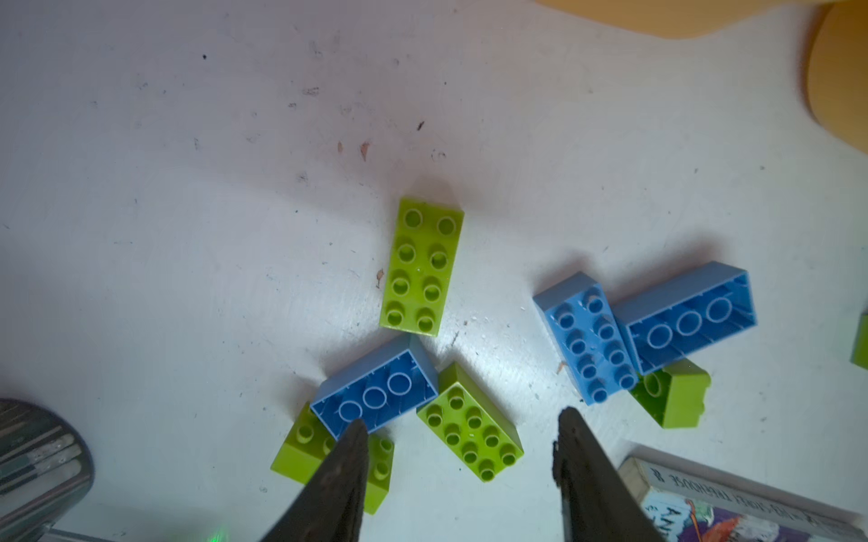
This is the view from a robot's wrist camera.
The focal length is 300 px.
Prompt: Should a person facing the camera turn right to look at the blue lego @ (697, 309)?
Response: no

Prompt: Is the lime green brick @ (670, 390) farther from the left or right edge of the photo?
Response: left

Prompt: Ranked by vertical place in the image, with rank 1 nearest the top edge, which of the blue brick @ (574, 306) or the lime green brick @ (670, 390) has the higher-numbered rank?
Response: the lime green brick

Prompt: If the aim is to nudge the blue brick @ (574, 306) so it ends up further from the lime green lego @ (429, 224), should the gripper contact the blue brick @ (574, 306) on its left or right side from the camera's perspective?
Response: left

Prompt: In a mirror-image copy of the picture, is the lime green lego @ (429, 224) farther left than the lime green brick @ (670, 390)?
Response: no

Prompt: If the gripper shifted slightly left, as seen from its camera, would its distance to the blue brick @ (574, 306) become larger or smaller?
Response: larger

